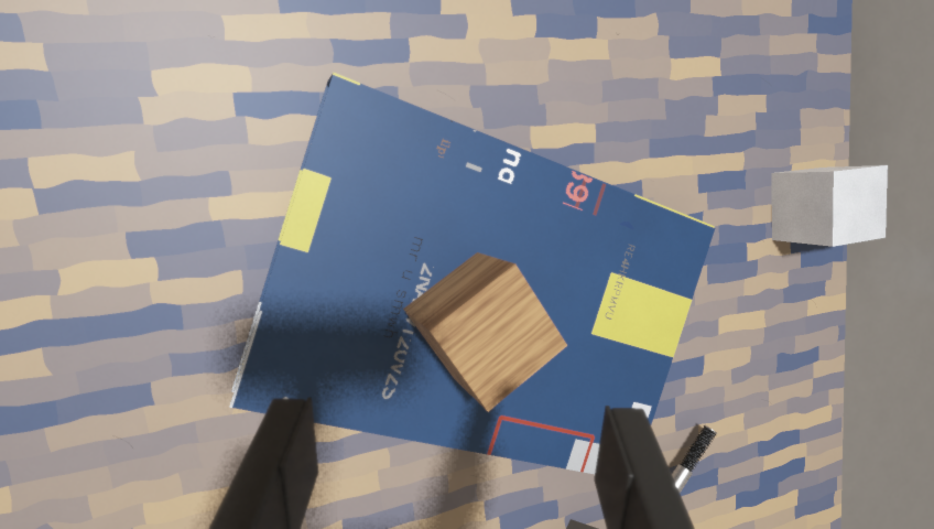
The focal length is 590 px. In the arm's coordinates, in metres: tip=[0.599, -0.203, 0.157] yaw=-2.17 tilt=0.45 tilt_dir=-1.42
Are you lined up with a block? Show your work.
Block: pixel (829, 205)
Going straight down, the gripper lands at: (367, 326)
Error right in the image: about 0.215 m
Error up in the image: about 0.052 m
Image right, in the arm's axes = (cos(yaw), sin(yaw)) = (cos(-2.17), sin(-2.17)) = (-0.564, -0.826)
Image up, in the arm's axes = (-sin(yaw), cos(yaw)) = (0.826, -0.564)
Move = error right * image right + error up * image up = 0.215 * (-0.564, -0.826) + 0.052 * (0.826, -0.564) = (-0.078, -0.207) m
Goal = tip + move = (0.599, -0.203) + (-0.078, -0.207) = (0.521, -0.410) m
Length of the move = sqrt((-0.078)^2 + (-0.207)^2) = 0.221 m
Lined up (within 0.02 m)? 0.221 >= 0.02, so no
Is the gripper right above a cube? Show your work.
Cube: pixel (487, 327)
Going straight down, the gripper lands at: (367, 326)
Error right in the image: about 0.034 m
Error up in the image: about 0.006 m
Image right, in the arm's axes = (cos(yaw), sin(yaw)) = (cos(-2.17), sin(-2.17)) = (-0.564, -0.826)
Image up, in the arm's axes = (-sin(yaw), cos(yaw)) = (0.826, -0.564)
Move = error right * image right + error up * image up = 0.034 * (-0.564, -0.826) + 0.006 * (0.826, -0.564) = (-0.014, -0.031) m
Goal = tip + move = (0.599, -0.203) + (-0.014, -0.031) = (0.585, -0.234) m
Length of the move = sqrt((-0.014)^2 + (-0.031)^2) = 0.034 m
Lined up (within 0.02 m)? 0.034 >= 0.02, so no
